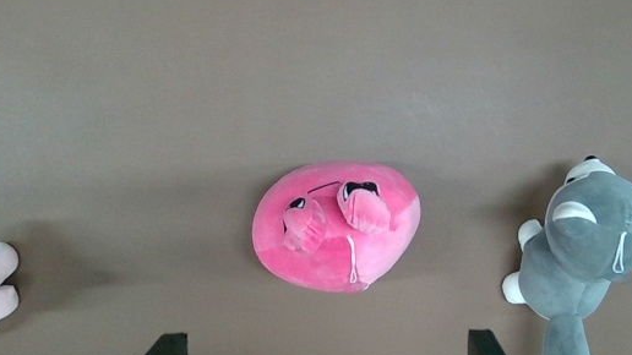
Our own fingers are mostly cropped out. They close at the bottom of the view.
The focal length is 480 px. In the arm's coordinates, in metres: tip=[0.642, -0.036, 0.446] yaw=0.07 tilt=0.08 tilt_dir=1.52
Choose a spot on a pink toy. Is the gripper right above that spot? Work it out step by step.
Pink toy: at (336, 223)
Where the gripper would land: (342, 219)
Error right in the picture ≈ -0.006 m
Error up in the picture ≈ -0.005 m
Picture right, in the arm's axes = (cos(yaw), sin(yaw)) = (cos(0.07), sin(0.07)) = (0.998, 0.070)
Picture up, in the arm's axes = (-sin(yaw), cos(yaw)) = (-0.070, 0.998)
Move = error right × picture right + error up × picture up = -0.006 × (0.998, 0.070) + (-0.005) × (-0.070, 0.998) = (-0.006, -0.005) m
Goal = tip + move = (0.642, -0.036) + (-0.006, -0.005) = (0.636, -0.041) m
Length of the move = √((-0.006)² + (-0.005)²) = 0.008 m
Lined up (within 0.02 m)? 0.008 < 0.02, so yes
